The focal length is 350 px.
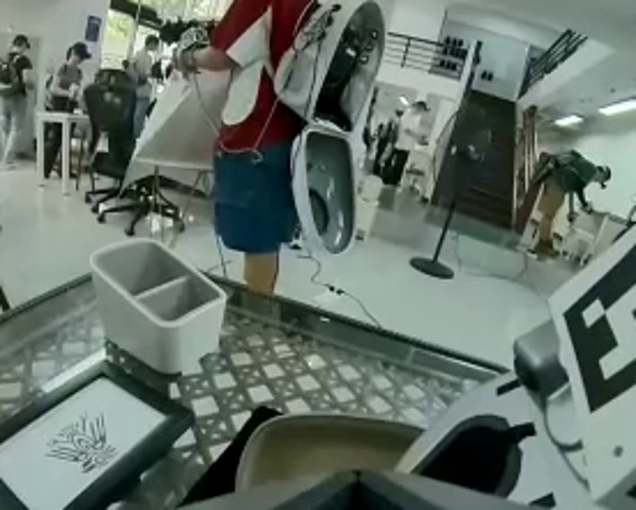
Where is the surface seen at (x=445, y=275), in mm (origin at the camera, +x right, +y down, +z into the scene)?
(1134, 172, 2953)

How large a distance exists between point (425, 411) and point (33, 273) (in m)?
2.147

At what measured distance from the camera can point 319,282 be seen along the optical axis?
2.300 m

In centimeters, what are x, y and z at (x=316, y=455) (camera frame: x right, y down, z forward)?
(-0.2, 13.8, 21.6)

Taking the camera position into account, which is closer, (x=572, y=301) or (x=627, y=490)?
(x=627, y=490)

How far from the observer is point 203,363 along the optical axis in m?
0.354

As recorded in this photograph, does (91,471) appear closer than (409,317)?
Yes

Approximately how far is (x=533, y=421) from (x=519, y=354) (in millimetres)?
34

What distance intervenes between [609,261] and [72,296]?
1.707ft

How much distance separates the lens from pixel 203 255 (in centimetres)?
230.3

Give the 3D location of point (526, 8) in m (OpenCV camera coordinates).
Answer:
(1.853, -2.345, 2.588)

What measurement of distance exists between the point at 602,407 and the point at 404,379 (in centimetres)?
34.2

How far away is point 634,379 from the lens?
0.241 ft

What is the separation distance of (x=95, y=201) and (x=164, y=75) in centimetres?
156.5

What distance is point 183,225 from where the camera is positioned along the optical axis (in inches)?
109.58

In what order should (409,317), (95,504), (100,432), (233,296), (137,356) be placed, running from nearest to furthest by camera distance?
(95,504) → (100,432) → (137,356) → (233,296) → (409,317)

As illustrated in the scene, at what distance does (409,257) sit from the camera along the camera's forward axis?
3.268m

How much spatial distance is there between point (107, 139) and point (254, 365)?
2.896 m

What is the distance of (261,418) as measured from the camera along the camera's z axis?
273 mm

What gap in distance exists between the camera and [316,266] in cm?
255.7

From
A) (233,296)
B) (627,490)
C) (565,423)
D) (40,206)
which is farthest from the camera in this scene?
(40,206)

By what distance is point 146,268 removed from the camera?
0.384 m

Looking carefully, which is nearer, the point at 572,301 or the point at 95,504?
the point at 572,301
